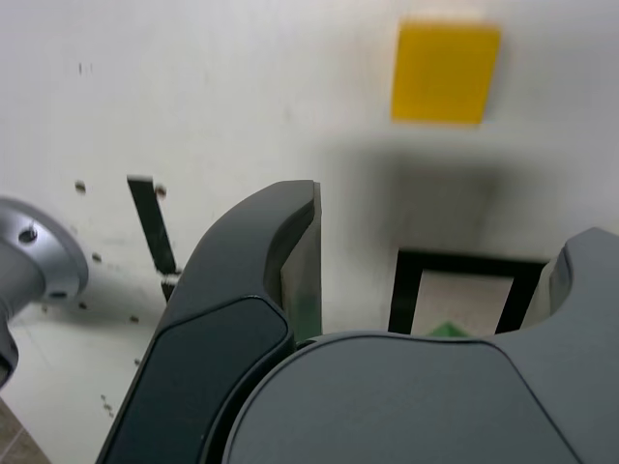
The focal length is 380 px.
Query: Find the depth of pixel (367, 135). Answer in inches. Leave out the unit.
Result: 8.6
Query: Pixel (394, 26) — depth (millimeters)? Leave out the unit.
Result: 186
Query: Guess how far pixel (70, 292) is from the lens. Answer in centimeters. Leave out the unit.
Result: 32.1
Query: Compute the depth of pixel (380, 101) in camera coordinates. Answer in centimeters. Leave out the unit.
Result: 20.7
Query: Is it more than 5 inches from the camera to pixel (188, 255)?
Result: yes
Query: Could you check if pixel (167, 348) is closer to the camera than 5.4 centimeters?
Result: no
